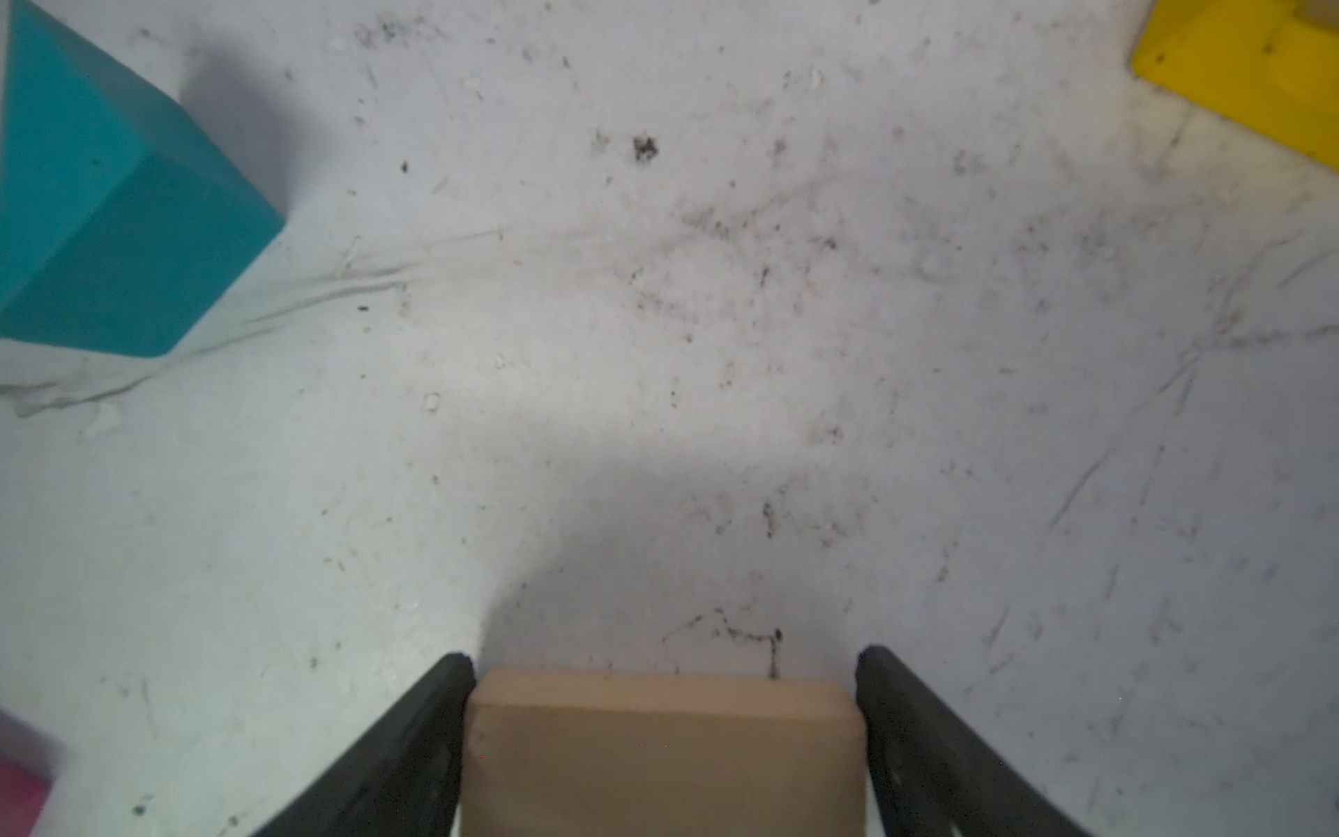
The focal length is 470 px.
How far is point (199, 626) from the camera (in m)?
0.103
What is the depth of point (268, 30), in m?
0.111
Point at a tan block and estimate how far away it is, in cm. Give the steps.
Position in the image: (593, 754)
Edge pixels: (464, 753), (864, 753)
Size in the image = 864 - 464 = 400 px
Physical size: about 7.1 cm
Distance from the camera = focal length * physical size / size in the image = 470 * 7.1 / 400 = 8.3 cm
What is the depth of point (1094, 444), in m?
0.103
